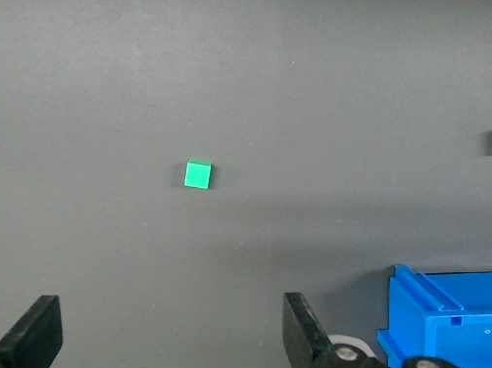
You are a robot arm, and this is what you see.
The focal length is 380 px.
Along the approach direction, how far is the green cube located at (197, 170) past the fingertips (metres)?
0.41 m
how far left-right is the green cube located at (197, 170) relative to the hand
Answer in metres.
0.01 m to the right
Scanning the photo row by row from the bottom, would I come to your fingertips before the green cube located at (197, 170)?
yes
